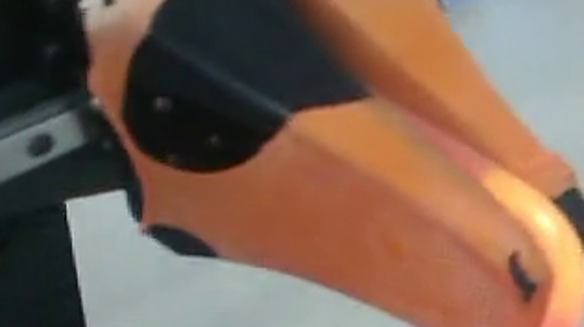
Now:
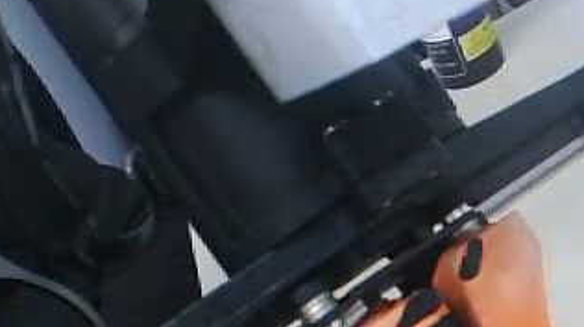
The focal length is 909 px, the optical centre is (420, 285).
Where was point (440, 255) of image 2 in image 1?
moved
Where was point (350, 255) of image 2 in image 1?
moved
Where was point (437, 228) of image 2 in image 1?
moved
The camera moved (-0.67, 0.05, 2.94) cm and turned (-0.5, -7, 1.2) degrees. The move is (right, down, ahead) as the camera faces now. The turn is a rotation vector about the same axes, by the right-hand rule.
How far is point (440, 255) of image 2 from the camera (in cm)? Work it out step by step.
In image 1: it moved, so can't triangulate
Depth ≈ 21.5 cm
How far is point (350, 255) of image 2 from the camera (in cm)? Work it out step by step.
In image 1: it moved, so can't triangulate
Depth ≈ 20.4 cm
